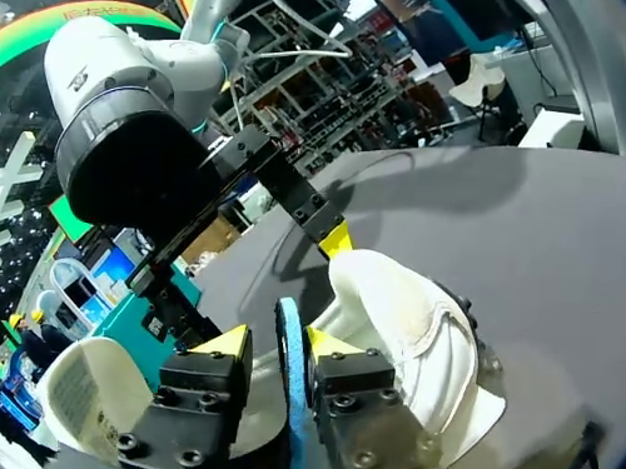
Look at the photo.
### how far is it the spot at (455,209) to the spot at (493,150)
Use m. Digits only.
0.125

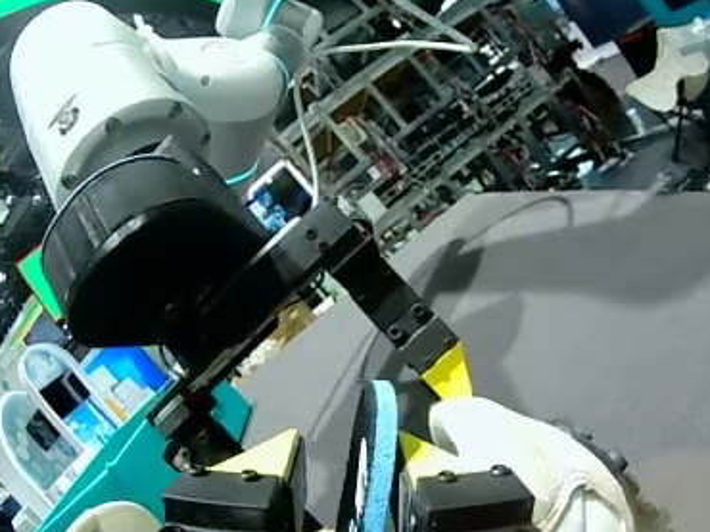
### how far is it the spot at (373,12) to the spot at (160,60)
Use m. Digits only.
2.287

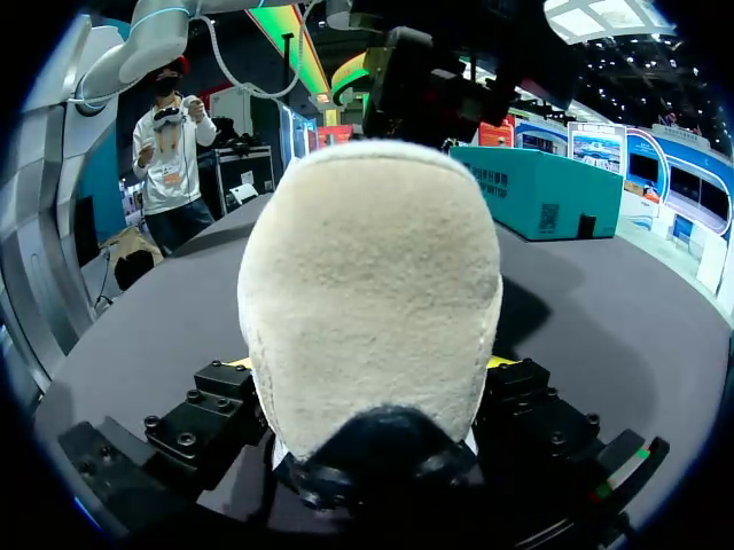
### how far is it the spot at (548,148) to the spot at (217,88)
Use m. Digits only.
7.592

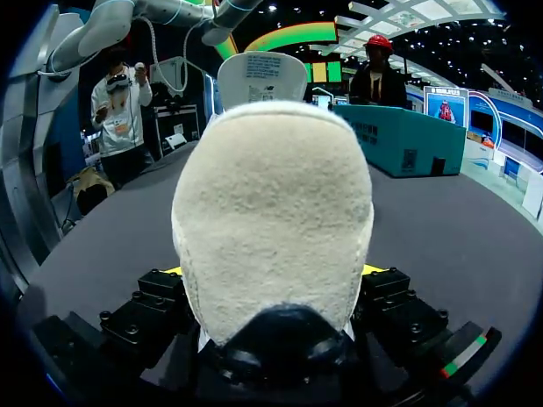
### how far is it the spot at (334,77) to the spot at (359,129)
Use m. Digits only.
6.377

